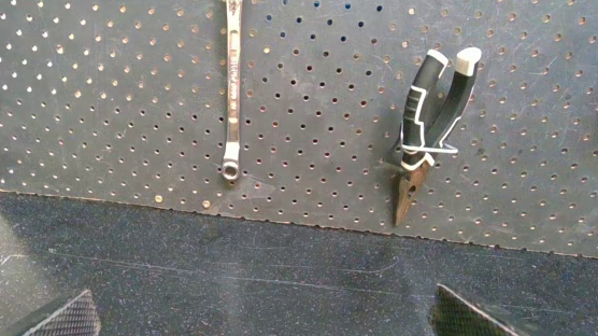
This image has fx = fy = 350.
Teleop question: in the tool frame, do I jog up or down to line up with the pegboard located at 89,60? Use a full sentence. To aim directly at the pegboard located at 89,60, the end effector must shift, in its own frame, up.
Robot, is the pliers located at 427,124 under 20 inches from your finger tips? Yes.
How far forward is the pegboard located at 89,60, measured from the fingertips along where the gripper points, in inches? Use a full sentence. The forward distance from the fingertips along the approach axis to the pegboard located at 89,60 is 10.4 inches.
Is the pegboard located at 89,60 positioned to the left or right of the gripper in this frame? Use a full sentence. From the hand's current position, the pegboard located at 89,60 is to the left.
